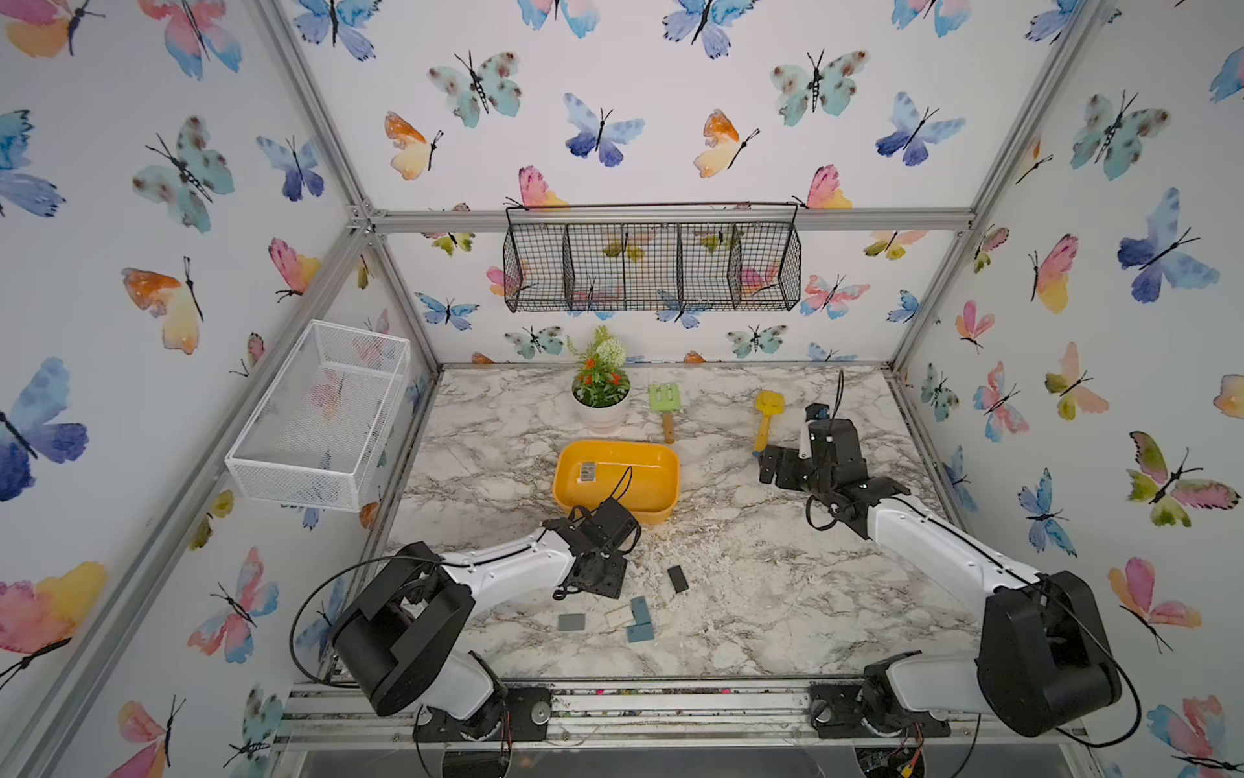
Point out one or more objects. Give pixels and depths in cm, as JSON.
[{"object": "grey flat eraser", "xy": [564, 620], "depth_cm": 84.3}, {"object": "black eraser", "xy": [675, 572], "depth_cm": 89.3}, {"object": "green toy rake", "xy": [667, 400], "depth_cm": 116.5}]
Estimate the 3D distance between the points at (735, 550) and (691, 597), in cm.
12.4
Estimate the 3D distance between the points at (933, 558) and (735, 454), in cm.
55.9
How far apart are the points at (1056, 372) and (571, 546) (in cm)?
81.1
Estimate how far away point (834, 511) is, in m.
0.658
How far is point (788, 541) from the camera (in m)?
0.940
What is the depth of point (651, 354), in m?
1.261
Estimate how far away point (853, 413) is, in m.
1.142
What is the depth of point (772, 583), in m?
0.891
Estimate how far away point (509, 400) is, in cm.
116.8
